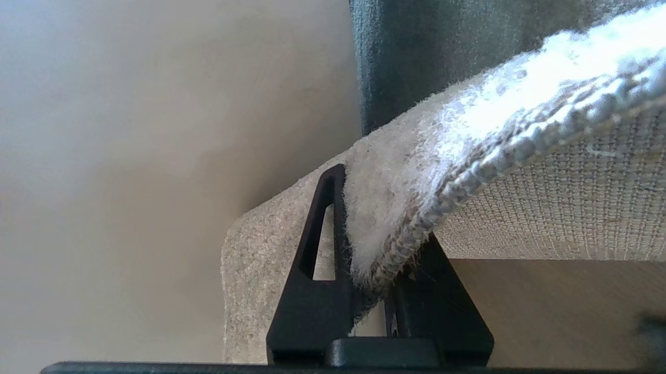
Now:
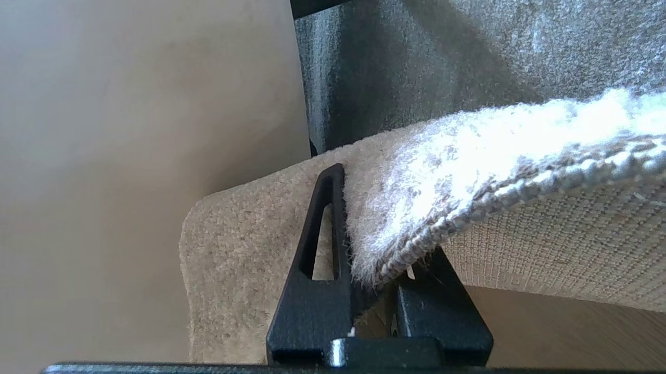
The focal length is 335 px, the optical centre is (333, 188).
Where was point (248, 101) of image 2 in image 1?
[259, 70]
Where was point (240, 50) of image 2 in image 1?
[245, 13]
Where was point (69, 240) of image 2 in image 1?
[96, 223]
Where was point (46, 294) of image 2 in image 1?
[82, 277]
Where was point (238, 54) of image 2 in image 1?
[243, 18]
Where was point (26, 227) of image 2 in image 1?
[54, 210]
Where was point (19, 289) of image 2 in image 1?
[57, 272]
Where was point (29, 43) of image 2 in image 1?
[31, 18]
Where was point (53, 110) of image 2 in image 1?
[64, 88]
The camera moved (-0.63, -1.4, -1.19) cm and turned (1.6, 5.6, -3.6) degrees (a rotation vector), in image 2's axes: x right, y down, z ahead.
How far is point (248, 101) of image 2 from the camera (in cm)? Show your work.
Match in image 1: (259, 70)
Lens distortion: small
Corrected for the turn = (259, 70) rotated by (-1.6, -5.6, 3.6) degrees = (232, 72)
Shift in y = 72 − 101 = -29 px
Pixels from centre = 72 − 188 = -116 px
Depth = (focal length × move down − pixels from centre × move ahead) / shift = (335 × (-1.4) − (-116) × (-1.19)) / (-29) = (-469 − 138.04) / (-29) = -607.04 / (-29) = 20.9 cm
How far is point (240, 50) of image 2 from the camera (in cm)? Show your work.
Match in image 1: (245, 13)
Lens distortion: small
Corrected for the turn = (245, 13) rotated by (-1.6, -5.6, 3.6) degrees = (222, 14)
Shift in y = 14 − 50 = -36 px
Pixels from centre = 14 − 188 = -174 px
Depth = (focal length × move down − pixels from centre × move ahead) / shift = (335 × (-1.4) − (-174) × (-1.19)) / (-36) = (-469 − 207.06) / (-36) = -676.06 / (-36) = 18.8 cm
